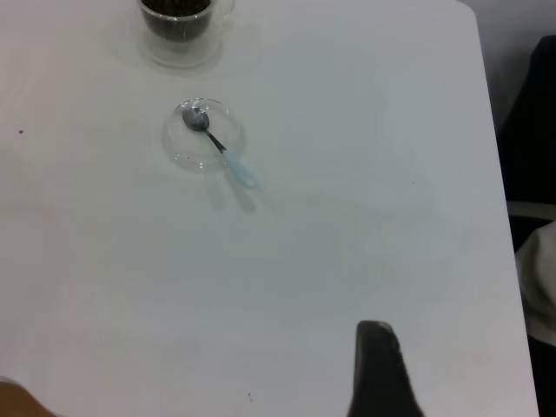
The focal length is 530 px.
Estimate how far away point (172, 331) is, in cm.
45.8
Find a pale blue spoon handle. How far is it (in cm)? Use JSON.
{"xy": [236, 167], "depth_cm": 55.0}
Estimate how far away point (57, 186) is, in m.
0.51
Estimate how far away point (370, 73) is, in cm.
63.9
